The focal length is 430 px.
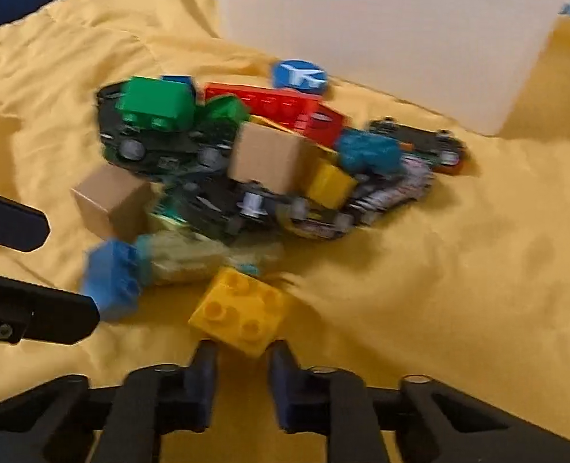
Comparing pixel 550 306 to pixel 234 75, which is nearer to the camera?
pixel 550 306

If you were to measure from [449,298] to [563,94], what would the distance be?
10.42 inches

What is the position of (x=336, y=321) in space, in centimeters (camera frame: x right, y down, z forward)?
(2.2, 3.7, 17.5)

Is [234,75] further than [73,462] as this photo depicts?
Yes

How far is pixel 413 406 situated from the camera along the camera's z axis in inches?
3.04

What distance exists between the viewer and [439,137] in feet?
0.802

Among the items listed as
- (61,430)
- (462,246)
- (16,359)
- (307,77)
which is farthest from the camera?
(307,77)

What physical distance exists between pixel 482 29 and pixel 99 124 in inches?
9.26

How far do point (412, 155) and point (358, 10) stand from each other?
0.103 meters

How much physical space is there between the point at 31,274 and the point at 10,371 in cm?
5.0

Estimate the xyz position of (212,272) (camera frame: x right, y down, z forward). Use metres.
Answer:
(-0.029, 0.016, 0.171)

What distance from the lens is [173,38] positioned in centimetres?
30.4

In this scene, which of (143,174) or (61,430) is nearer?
(61,430)

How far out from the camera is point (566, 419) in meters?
0.150

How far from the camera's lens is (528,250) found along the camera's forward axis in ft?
0.683

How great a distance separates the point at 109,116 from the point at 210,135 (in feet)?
0.241

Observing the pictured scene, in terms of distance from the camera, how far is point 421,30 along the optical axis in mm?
241

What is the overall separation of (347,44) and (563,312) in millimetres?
216

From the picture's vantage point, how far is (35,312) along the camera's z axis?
4.29 inches

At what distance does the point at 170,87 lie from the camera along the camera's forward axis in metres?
0.192

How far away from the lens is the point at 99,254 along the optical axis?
0.156 m

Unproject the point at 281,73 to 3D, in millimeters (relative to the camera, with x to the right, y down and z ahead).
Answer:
(-1, -108, 281)

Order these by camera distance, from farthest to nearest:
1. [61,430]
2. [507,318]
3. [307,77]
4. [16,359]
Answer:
[307,77] → [507,318] → [16,359] → [61,430]
